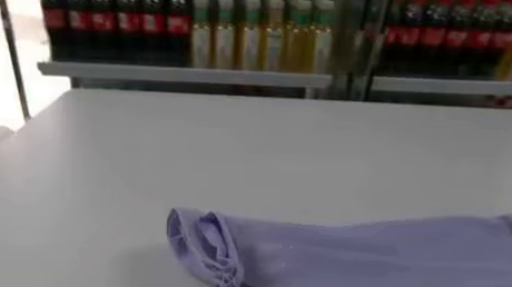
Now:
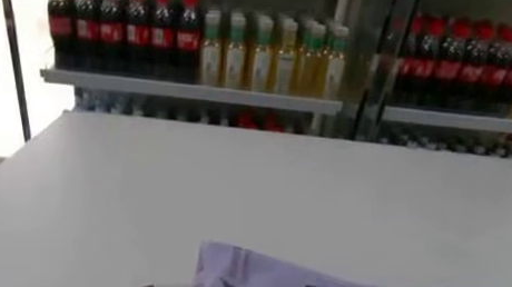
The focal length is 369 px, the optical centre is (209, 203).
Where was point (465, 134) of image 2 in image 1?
[454, 100]
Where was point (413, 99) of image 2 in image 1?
[401, 68]
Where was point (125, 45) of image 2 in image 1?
[117, 32]
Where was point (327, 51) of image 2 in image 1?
[314, 26]
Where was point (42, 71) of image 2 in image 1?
[40, 64]
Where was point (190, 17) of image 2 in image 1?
[179, 1]
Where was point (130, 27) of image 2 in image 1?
[121, 14]
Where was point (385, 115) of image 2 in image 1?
[374, 85]
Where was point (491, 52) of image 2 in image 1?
[474, 16]
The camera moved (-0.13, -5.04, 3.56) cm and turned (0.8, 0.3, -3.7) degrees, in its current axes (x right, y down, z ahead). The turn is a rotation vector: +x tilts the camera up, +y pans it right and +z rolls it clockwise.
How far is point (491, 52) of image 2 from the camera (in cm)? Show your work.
Same point in image 1: (474, 16)
Lens distortion: small
Without the rotation = (474, 16) rotated by (-0.8, -0.3, 3.7) degrees = (481, 40)
Shift in y = 40 − 52 = -12 px
Pixels from centre = 40 − 203 = -163 px
Depth = (focal length × move down − pixels from centre × move ahead) ÷ shift = (369 × (-5.04) − (-163) × 3.56) ÷ (-12) = (-1859.76 − (-580.28)) ÷ (-12) = -1279.48 ÷ (-12) = 106.6 cm
